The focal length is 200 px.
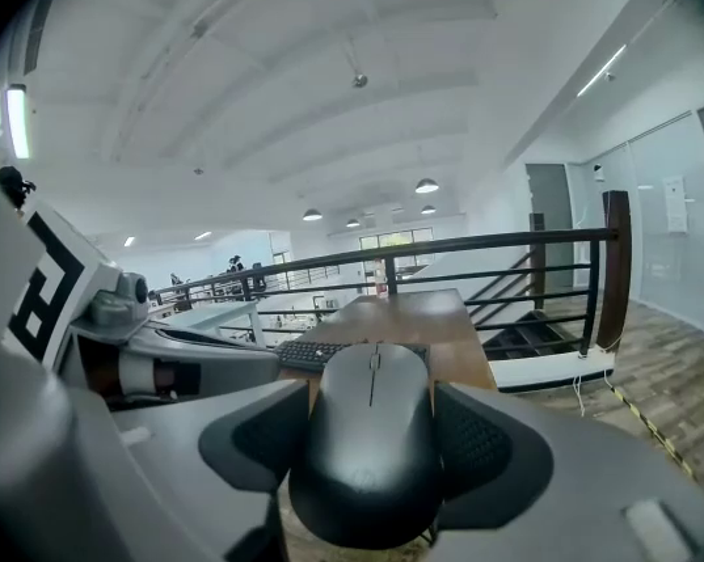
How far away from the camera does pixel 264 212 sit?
6338mm

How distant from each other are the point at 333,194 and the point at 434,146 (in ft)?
11.77

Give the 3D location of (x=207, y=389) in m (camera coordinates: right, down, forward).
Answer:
(-0.094, 0.068, 0.103)

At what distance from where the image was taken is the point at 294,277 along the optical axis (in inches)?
292.46

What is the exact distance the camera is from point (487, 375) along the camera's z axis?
0.31m

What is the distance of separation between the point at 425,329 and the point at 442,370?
9.05 inches

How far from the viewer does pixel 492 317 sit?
221.6 cm

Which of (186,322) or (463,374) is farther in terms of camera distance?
(186,322)

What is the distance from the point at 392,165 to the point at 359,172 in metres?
0.95

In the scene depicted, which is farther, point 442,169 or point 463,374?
point 442,169

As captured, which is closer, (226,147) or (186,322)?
(186,322)

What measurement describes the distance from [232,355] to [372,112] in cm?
452.4

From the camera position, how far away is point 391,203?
750.3cm

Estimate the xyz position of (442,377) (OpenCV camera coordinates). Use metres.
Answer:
(0.180, 0.195, 0.347)

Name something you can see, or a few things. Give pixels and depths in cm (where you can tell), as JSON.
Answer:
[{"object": "black keyboard", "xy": [312, 350], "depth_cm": 54.0}, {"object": "grey mouse", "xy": [374, 438]}]

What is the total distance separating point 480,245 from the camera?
102.8 centimetres

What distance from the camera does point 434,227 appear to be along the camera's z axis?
25.520 ft

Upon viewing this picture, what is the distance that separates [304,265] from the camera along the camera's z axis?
1.48m
